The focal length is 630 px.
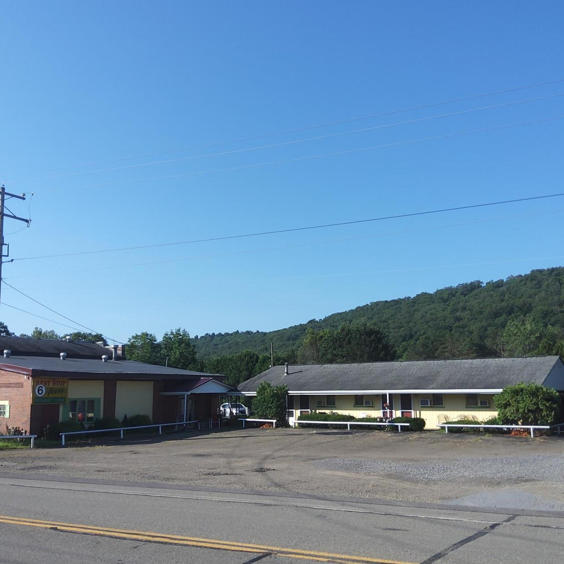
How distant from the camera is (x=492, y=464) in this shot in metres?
20.3

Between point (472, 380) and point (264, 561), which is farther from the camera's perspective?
point (472, 380)

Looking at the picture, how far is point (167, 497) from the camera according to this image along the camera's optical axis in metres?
13.1

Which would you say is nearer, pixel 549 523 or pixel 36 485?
pixel 549 523

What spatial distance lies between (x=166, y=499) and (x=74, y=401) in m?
23.2

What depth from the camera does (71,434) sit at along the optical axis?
31.5 meters

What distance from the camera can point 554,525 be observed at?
10070 millimetres

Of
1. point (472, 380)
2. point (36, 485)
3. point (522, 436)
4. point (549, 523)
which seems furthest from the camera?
point (472, 380)

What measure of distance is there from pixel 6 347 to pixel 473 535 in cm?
4360

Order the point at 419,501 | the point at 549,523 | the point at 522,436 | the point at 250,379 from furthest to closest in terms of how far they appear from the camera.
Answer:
the point at 250,379, the point at 522,436, the point at 419,501, the point at 549,523

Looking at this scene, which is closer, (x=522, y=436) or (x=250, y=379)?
(x=522, y=436)

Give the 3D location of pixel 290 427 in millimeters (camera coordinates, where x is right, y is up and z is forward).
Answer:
(563, -9841, 42499)

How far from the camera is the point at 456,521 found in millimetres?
10381

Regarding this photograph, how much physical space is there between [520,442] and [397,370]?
50.1 ft

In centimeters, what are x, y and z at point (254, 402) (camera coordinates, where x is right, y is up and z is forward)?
(-194, -841, 4411)

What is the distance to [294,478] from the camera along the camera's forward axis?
17.0 meters

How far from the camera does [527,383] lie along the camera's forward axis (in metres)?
34.8

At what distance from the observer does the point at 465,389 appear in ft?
119

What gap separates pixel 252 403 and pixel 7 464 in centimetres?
2444

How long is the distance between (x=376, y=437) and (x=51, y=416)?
16.8 m

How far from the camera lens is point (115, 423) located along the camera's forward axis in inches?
1375

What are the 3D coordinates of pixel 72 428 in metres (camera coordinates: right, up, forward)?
(-10.63, -7.44, 31.99)

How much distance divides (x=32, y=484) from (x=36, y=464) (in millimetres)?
6170
